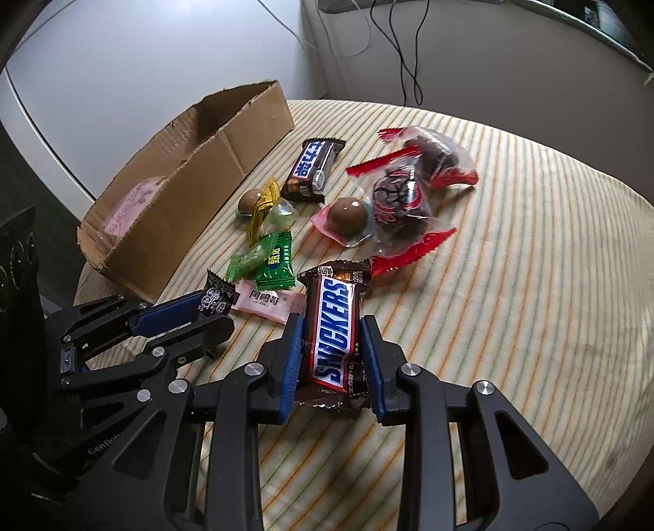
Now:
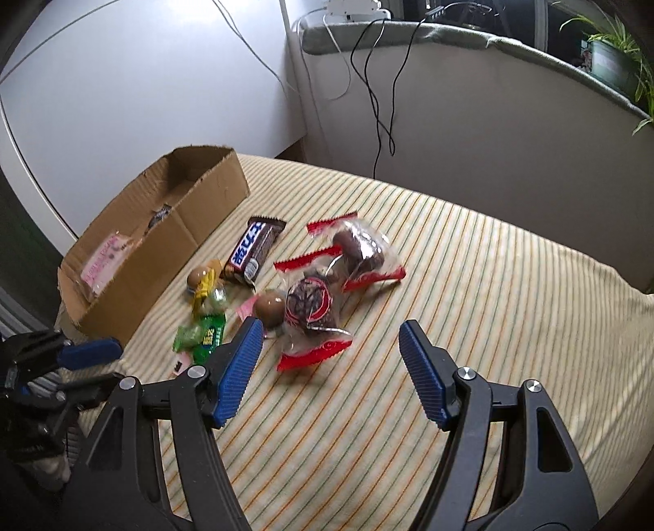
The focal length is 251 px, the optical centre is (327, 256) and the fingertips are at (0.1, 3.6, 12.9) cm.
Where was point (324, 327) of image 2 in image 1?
[423, 216]
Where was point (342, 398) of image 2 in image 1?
[446, 302]
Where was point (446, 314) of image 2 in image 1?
[523, 216]
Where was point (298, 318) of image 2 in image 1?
[394, 208]
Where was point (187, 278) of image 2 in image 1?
[237, 204]
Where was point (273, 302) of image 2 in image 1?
[350, 208]
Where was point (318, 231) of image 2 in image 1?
[388, 137]
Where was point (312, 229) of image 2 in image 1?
[383, 136]
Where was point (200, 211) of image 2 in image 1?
[247, 137]
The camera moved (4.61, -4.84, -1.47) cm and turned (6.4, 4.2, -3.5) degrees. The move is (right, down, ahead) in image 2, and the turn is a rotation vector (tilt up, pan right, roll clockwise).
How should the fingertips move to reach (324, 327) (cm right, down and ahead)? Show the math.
Match in image 1: (423, 216)
Lens distortion: small
Without the rotation = (423, 216) rotated by (-6.4, -4.2, 3.5) degrees = (403, 250)
Shift in x = 403 - 324 = 79 px
Pixels from centre = 403 - 327 = 76 px
Depth = (focal length * move right - pixels from centre * move ahead) / shift = (251 * 4.61 - 76 * (-1.47)) / 79 = (1157.11 - (-111.72)) / 79 = 1268.83 / 79 = 16.1 cm
Right of the camera = (x - centre x) * depth / focal length = (324 - 327) * 16.1 / 251 = -0.2 cm
Down from the camera = (y - centre y) * depth / focal length = (327 - 256) * 16.1 / 251 = 4.6 cm
From the fingertips = (right, down, depth) - fingertips = (-0.2, 4.6, 16.1) - (0.1, 3.6, 12.9) = (-0.3, 1.0, 3.2) cm
Would closing now pinch that exact spot? no
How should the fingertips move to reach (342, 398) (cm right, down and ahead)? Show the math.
Match in image 1: (446, 302)
Lens distortion: too large to triangulate
Depth: about 14.4 cm
Right of the camera: about 1.0 cm
Down from the camera: about 9.2 cm
From the fingertips = (right, down, depth) - fingertips = (1.0, 9.2, 14.4) - (0.1, 3.6, 12.9) = (0.9, 5.6, 1.5) cm
Would closing now pinch that exact spot? no
